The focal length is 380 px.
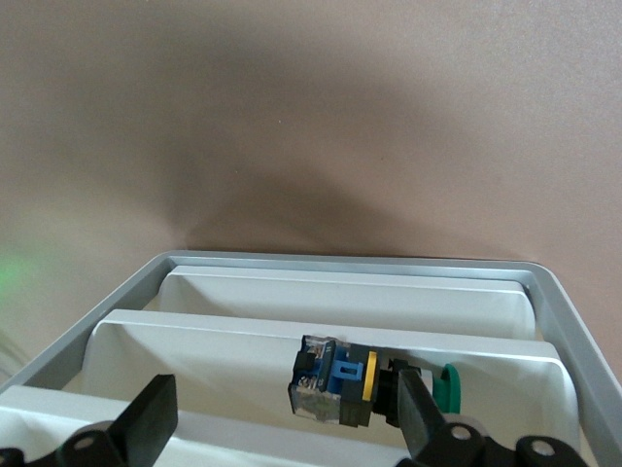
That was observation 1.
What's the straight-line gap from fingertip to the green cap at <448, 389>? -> Approximately 7 cm
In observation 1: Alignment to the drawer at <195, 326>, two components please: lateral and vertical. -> Left by 6 cm, up by 1 cm
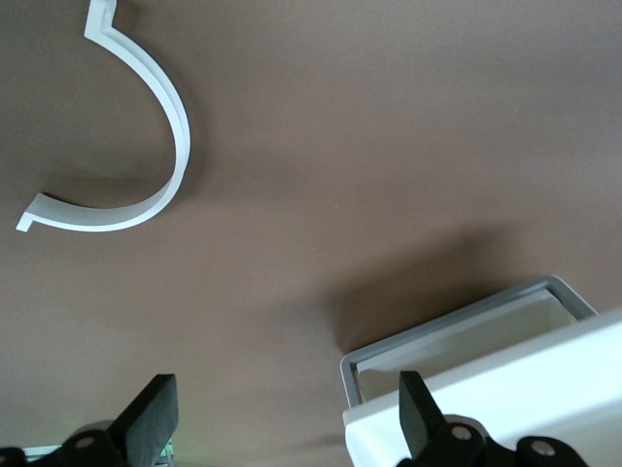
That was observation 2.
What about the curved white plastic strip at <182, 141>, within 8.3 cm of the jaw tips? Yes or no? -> No
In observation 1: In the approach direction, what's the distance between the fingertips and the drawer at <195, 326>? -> Approximately 5 cm
